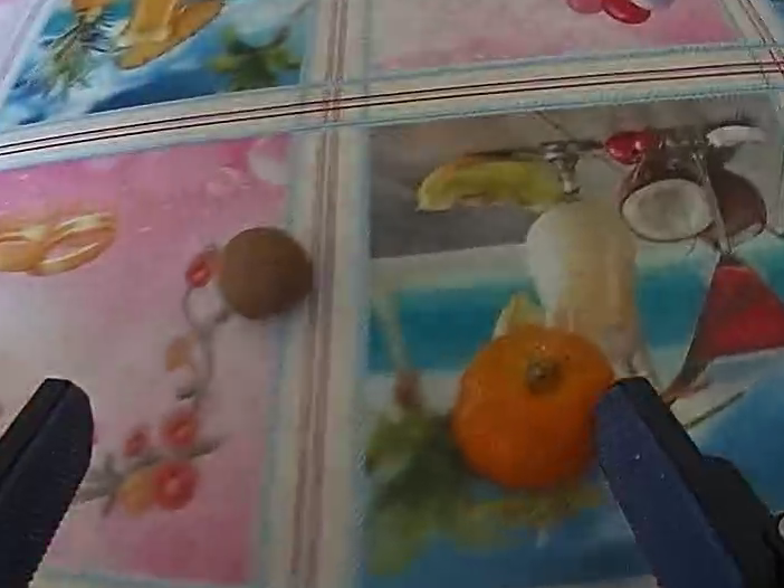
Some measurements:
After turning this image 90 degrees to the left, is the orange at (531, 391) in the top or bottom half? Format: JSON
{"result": "top"}
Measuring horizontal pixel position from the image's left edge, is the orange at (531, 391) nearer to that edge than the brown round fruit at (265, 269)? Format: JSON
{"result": "no"}
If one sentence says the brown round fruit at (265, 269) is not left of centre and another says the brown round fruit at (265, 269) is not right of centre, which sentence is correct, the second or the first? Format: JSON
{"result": "the second"}
